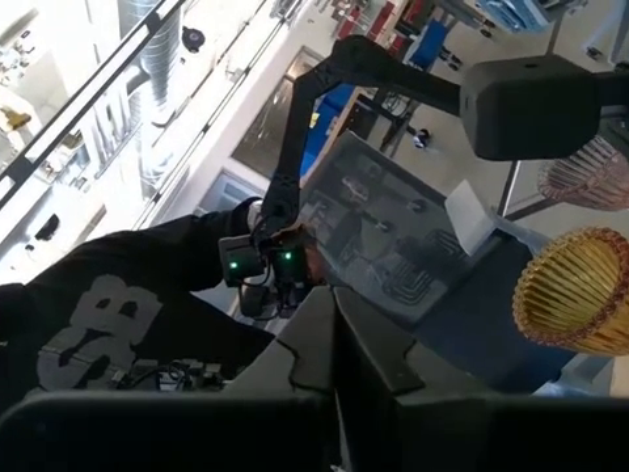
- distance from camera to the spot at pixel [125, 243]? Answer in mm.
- 675 millimetres
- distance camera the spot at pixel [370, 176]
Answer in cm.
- 126.8 centimetres
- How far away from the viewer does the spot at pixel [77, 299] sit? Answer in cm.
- 60.8 centimetres
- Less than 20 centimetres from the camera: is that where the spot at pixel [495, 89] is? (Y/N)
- Y
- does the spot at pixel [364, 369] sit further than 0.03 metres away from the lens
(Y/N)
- Y
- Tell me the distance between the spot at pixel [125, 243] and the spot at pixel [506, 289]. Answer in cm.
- 99.8 centimetres
